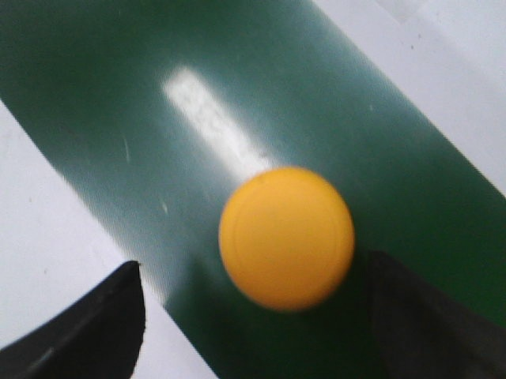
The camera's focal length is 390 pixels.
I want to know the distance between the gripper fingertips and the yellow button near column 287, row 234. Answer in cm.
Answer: 1.9 centimeters
